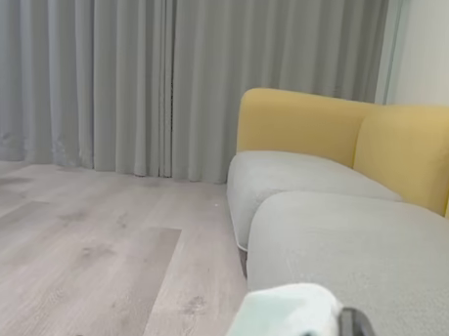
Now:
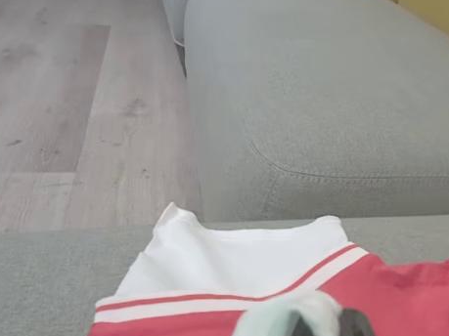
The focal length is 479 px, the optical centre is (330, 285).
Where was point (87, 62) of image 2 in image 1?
[156, 260]
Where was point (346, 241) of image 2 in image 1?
out of view
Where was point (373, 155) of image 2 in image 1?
out of view
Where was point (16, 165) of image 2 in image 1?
out of view
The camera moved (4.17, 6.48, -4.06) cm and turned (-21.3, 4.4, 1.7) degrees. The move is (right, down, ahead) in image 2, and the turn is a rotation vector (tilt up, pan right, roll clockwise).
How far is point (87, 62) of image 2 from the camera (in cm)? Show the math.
In image 1: (156, 260)
Lens distortion: too large to triangulate
Depth by eye ≈ 154.5 cm
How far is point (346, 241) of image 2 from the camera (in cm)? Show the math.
In image 1: out of view, so can't triangulate
Depth by eye ≈ 30.2 cm
